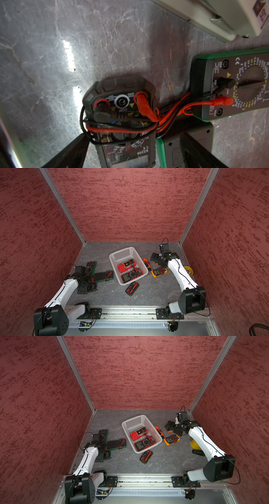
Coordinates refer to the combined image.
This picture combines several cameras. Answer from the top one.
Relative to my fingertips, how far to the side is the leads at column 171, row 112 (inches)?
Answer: right by 2
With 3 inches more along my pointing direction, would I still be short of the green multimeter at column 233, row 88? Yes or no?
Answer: no
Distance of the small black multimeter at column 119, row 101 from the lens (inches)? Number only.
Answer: 4
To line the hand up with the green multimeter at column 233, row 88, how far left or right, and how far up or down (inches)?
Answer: right by 5, up by 1
